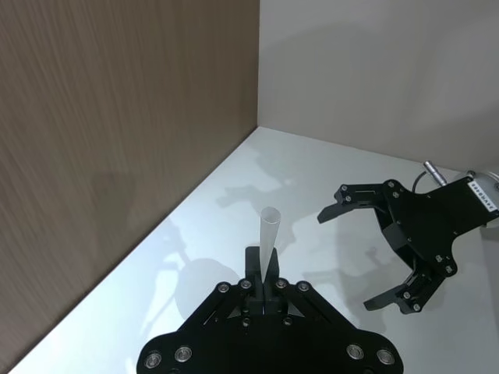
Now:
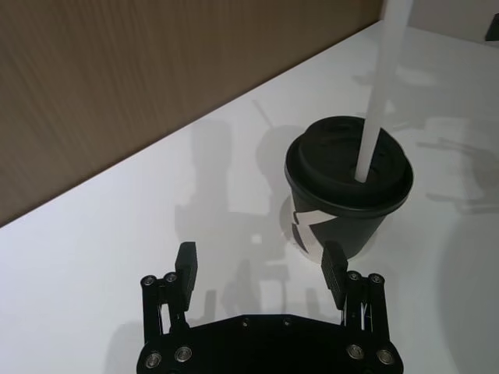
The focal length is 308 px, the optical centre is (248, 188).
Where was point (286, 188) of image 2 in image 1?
hidden
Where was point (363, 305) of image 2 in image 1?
on the gripper
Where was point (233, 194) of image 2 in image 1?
hidden
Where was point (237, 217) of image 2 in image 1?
hidden
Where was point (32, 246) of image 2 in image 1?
out of view
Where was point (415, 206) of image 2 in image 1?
hidden
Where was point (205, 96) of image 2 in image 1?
[136, 235]
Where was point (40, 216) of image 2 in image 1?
out of view
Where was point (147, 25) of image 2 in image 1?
[77, 206]
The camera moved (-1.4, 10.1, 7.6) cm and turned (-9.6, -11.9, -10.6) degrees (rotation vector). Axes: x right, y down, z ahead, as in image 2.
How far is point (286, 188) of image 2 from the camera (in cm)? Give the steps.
In image 1: hidden, so can't triangulate
Estimated depth: about 34.2 cm
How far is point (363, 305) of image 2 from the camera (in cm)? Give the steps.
In image 1: it moves with the camera, so can't triangulate
Estimated depth: about 14.8 cm
